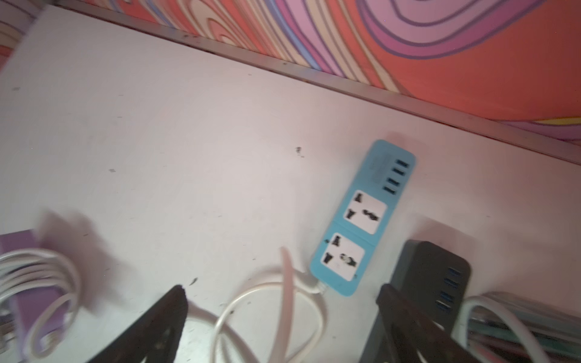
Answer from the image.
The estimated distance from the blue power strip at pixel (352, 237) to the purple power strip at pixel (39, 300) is 0.346 meters.
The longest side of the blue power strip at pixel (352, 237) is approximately 0.162 meters.
